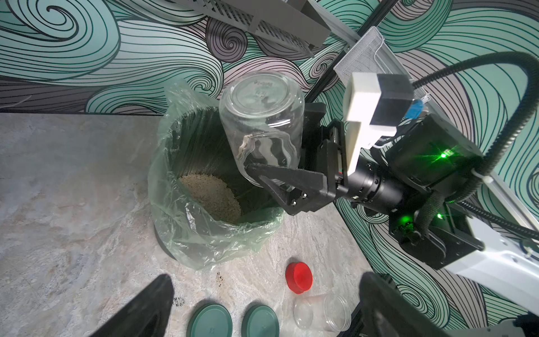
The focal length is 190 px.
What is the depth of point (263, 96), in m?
0.179
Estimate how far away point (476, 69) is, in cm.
49.5
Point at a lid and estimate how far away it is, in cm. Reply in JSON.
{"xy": [210, 323], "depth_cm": 36.4}
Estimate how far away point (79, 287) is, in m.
0.306
